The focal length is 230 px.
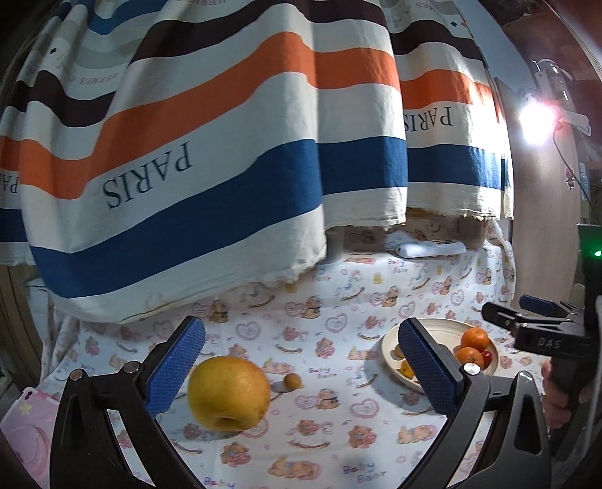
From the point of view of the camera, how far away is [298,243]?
199mm

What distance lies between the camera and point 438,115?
28.0 cm

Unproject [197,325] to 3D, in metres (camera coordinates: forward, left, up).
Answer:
(0.104, 0.051, -0.037)

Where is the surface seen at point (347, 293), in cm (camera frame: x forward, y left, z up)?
(32.9, -7.0, -6.3)

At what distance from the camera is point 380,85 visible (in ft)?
0.750

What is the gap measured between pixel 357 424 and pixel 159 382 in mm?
229

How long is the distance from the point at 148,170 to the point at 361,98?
0.275 meters

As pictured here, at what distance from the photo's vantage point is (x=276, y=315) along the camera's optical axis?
316 mm

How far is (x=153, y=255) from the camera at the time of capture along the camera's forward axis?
8.81 inches

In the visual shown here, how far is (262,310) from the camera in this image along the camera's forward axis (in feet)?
1.020

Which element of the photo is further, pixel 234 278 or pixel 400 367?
pixel 400 367

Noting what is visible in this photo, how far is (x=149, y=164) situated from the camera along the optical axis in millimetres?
218

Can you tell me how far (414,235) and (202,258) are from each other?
41.6cm

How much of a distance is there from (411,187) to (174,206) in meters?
0.381

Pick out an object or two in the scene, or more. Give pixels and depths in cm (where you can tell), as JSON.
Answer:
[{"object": "small brown fruit", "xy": [292, 380], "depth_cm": 26.3}, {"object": "big yellow fruit", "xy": [229, 393], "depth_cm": 17.2}, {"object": "striped cloth", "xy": [225, 149], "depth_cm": 21.7}, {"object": "pink case", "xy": [28, 424]}, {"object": "bright lamp", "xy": [535, 120]}]

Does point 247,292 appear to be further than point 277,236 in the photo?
Yes

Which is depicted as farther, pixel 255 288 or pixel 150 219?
pixel 255 288

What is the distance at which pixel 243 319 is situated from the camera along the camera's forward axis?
1.016ft
